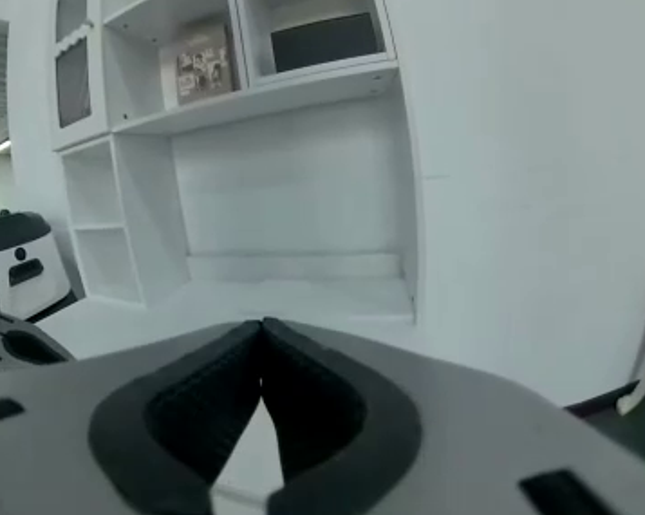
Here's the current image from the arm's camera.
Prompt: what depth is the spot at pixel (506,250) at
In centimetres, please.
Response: It's roughly 75.2 centimetres from the lens.

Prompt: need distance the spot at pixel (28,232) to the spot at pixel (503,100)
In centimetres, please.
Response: Looks like 167.5 centimetres.

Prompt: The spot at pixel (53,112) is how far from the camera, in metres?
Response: That's 0.486 metres.

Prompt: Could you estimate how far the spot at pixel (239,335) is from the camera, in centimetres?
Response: 9.9 centimetres.

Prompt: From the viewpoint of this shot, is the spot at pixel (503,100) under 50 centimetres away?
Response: Nope.

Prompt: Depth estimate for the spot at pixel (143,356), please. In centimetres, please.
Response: That's 7.5 centimetres.

